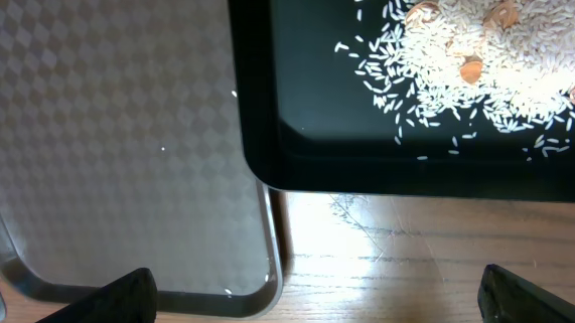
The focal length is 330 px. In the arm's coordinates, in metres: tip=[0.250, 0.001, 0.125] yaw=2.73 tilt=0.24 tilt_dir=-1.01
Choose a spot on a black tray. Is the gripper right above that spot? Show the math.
Black tray: pixel (319, 145)
Going straight down, the gripper lands at: (350, 177)
Offset right in the image ~ -0.023 m
Offset up in the image ~ 0.015 m
Image right, in the arm's axes = (cos(yaw), sin(yaw)) = (cos(2.73), sin(2.73)) = (-0.916, 0.400)
Image up, in the arm's axes = (-sin(yaw), cos(yaw)) = (-0.400, -0.916)
Move = offset right * image right + offset up * image up = -0.023 * (-0.916, 0.400) + 0.015 * (-0.400, -0.916) = (0.015, -0.023) m
Target = tip + move = (0.250, 0.001) + (0.015, -0.023) = (0.265, -0.022) m
Distance to move = sqrt(0.015**2 + (-0.023)**2) = 0.027 m
Lined up (within 0.02 m)? 0.027 >= 0.02, so no
